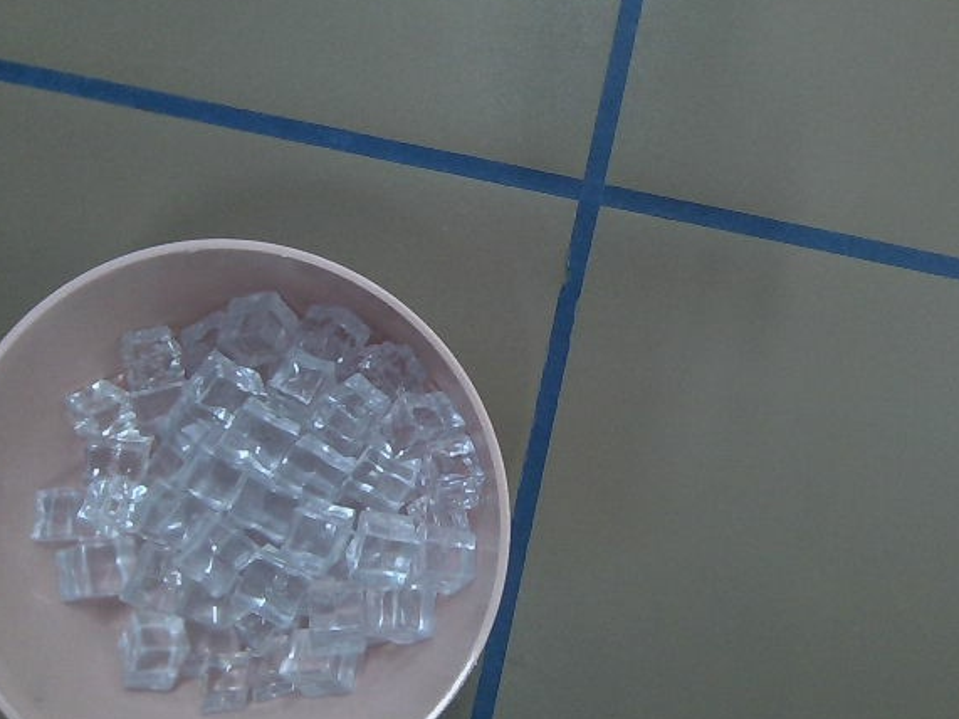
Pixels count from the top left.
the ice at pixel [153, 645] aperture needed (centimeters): 3
